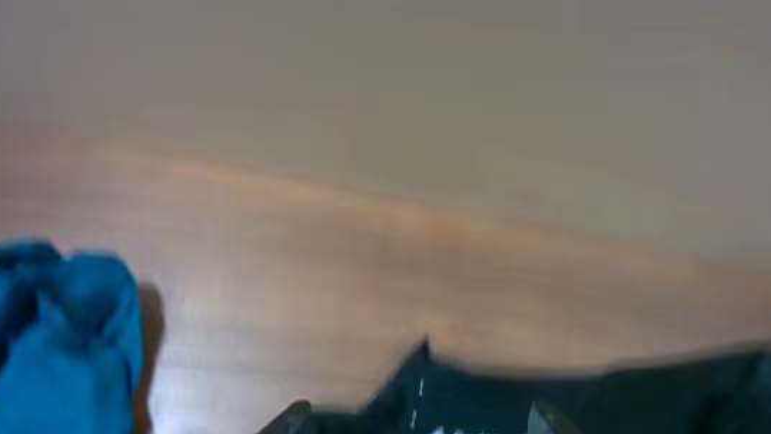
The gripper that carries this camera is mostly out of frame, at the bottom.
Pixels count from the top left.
The bright blue cloth garment near (55, 327) sits 385 mm from the gripper's fingertips.
